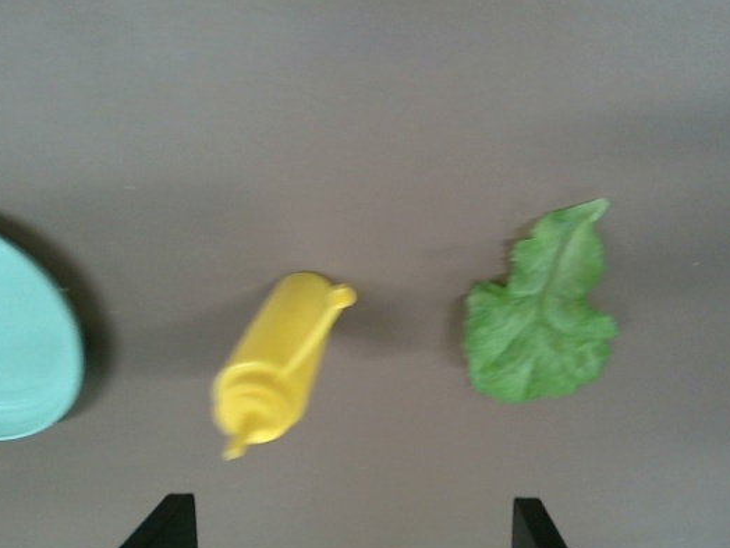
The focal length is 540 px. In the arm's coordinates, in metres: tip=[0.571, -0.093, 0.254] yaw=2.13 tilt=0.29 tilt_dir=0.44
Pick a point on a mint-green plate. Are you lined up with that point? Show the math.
Mint-green plate: pixel (16, 359)
Spot straight below the gripper: (388, 258)
Gap right in the picture ≈ -0.307 m
Gap up in the picture ≈ -0.084 m
Picture right, in the arm's axes = (cos(yaw), sin(yaw)) = (cos(2.13), sin(2.13)) = (-0.531, 0.848)
Picture up, in the arm's axes = (-sin(yaw), cos(yaw)) = (-0.848, -0.531)
Move = gap right × picture right + gap up × picture up = -0.307 × (-0.531, 0.848) + (-0.084) × (-0.848, -0.531) = (0.234, -0.216) m
Target = tip + move = (0.571, -0.093) + (0.234, -0.216) = (0.805, -0.309) m
Length of the move = √(0.234² + (-0.216)²) = 0.318 m
Lined up (within 0.02 m)? 0.318 ≥ 0.02, so no
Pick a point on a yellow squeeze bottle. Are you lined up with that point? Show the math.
Yellow squeeze bottle: pixel (262, 386)
Spot straight below the gripper: (388, 258)
Gap right in the picture ≈ -0.060 m
Gap up in the picture ≈ -0.024 m
Picture right, in the arm's axes = (cos(yaw), sin(yaw)) = (cos(2.13), sin(2.13)) = (-0.531, 0.848)
Picture up, in the arm's axes = (-sin(yaw), cos(yaw)) = (-0.848, -0.531)
Move = gap right × picture right + gap up × picture up = -0.060 × (-0.531, 0.848) + (-0.024) × (-0.848, -0.531) = (0.052, -0.038) m
Target = tip + move = (0.571, -0.093) + (0.052, -0.038) = (0.623, -0.131) m
Length of the move = √(0.052² + (-0.038)²) = 0.064 m
Lined up (within 0.02 m)? 0.064 ≥ 0.02, so no
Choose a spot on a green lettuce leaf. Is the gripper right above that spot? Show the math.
Green lettuce leaf: pixel (535, 342)
Spot straight below the gripper: (388, 258)
Gap right in the picture ≈ 0.112 m
Gap up in the picture ≈ -0.064 m
Picture right, in the arm's axes = (cos(yaw), sin(yaw)) = (cos(2.13), sin(2.13)) = (-0.531, 0.848)
Picture up, in the arm's axes = (-sin(yaw), cos(yaw)) = (-0.848, -0.531)
Move = gap right × picture right + gap up × picture up = 0.112 × (-0.531, 0.848) + (-0.064) × (-0.848, -0.531) = (-0.005, 0.129) m
Target = tip + move = (0.571, -0.093) + (-0.005, 0.129) = (0.566, 0.036) m
Length of the move = √((-0.005)² + 0.129²) = 0.129 m
Lined up (within 0.02 m)? 0.129 ≥ 0.02, so no
